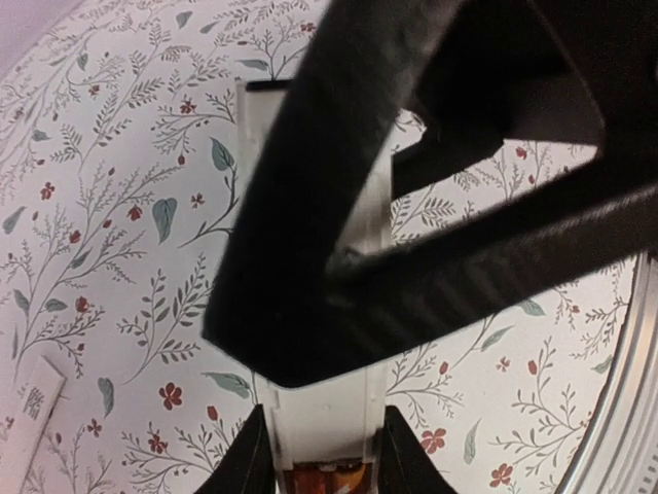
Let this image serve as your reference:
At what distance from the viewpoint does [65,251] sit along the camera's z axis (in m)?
0.217

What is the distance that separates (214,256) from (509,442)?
23.8 centimetres

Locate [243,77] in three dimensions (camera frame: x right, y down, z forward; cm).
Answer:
(-7.0, -13.8, 26.8)

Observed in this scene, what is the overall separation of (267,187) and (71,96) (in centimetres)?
36.3

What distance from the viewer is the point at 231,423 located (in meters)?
0.191

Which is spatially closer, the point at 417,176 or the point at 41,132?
the point at 417,176

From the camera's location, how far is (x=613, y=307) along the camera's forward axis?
22.2 cm

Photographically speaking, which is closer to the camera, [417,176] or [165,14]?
[417,176]

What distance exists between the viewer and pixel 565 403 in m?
0.199

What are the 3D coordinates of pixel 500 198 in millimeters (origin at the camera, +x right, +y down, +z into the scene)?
(133, -33, 245)

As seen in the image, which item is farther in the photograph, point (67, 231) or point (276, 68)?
point (276, 68)

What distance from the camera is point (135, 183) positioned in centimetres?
23.5

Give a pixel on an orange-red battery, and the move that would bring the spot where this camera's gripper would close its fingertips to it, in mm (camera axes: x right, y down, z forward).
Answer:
(329, 479), offset (1, 9, -16)

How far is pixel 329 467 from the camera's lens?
3.05 inches

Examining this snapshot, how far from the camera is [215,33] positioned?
0.939 ft

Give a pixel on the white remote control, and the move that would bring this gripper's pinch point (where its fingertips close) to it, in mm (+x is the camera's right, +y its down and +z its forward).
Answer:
(321, 413), offset (-1, -14, -19)

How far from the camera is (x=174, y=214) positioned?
23.0 cm

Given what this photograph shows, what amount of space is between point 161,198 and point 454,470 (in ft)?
0.904
